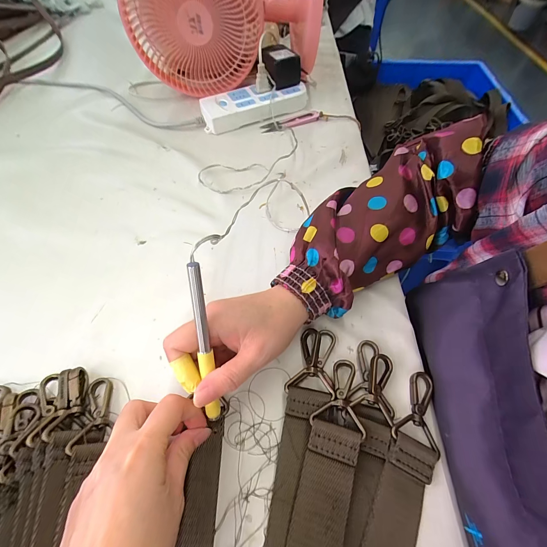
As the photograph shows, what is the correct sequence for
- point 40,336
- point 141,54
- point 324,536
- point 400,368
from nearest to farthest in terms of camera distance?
1. point 324,536
2. point 400,368
3. point 40,336
4. point 141,54

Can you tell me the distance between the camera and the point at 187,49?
1.576 ft

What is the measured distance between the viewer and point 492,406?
7.64 inches

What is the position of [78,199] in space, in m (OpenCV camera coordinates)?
(-0.271, -0.103, 0.382)

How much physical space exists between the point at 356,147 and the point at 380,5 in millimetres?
837

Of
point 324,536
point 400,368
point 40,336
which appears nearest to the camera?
point 324,536

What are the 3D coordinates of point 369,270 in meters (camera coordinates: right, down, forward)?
(0.093, -0.003, 0.267)

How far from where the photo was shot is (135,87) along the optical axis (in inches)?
22.03

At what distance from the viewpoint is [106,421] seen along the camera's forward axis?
0.747 ft

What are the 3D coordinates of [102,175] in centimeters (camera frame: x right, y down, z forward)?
(-25.6, -14.6, 41.2)

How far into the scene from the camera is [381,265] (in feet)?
0.888

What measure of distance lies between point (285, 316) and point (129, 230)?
25.0 cm

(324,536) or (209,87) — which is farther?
(209,87)

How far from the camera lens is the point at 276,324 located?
0.220m

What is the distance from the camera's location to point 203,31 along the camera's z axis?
0.452 meters

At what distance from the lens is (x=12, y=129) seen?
1.576 feet

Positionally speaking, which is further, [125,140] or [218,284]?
[125,140]

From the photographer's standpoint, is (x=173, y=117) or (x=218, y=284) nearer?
(x=218, y=284)

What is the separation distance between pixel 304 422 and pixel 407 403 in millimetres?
90

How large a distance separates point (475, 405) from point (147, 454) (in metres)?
0.230

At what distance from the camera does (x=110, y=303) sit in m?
0.298

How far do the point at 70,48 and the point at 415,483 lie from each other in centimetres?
110.2

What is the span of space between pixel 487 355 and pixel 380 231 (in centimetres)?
12.7
